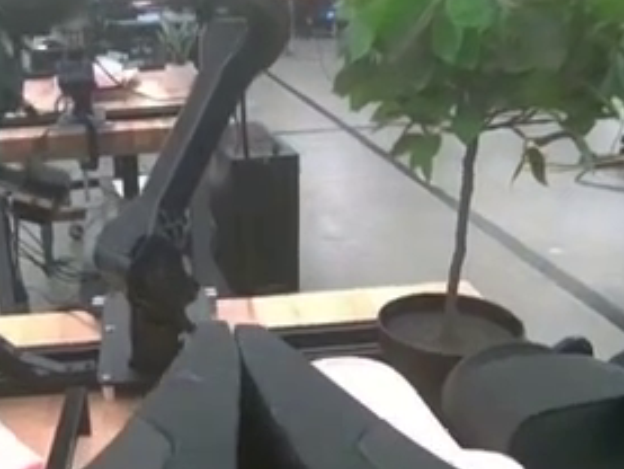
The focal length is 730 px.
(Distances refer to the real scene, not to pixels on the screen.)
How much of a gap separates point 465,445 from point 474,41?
0.25 m

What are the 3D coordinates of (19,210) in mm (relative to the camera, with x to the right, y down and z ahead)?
(-223, -19, 531)

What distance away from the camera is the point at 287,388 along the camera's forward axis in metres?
0.09

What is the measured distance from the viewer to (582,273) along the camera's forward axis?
334.0 cm

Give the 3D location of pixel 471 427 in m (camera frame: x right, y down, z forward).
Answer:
(0.074, 0.092, 0.370)

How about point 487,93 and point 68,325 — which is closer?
point 487,93

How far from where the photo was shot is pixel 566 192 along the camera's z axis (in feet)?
14.20

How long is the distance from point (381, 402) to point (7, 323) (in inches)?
23.73

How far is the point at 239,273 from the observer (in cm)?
277.1

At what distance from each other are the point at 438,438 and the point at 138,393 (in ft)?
1.35

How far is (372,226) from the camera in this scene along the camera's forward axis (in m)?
3.62

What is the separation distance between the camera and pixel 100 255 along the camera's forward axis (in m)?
0.70

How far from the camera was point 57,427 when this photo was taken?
0.62 meters

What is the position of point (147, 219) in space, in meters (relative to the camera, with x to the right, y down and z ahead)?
(-0.159, -0.014, 0.695)

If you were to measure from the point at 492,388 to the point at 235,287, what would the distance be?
243.8cm

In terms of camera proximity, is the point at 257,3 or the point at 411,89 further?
the point at 257,3

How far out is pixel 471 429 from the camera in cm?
36.9

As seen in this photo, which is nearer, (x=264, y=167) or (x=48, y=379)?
(x=48, y=379)

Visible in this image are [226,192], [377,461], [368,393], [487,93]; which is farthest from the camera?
[226,192]

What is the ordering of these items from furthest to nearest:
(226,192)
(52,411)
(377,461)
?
1. (226,192)
2. (52,411)
3. (377,461)

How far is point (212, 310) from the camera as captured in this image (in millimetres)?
827

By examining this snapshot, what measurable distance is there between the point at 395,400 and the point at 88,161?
166.9 cm
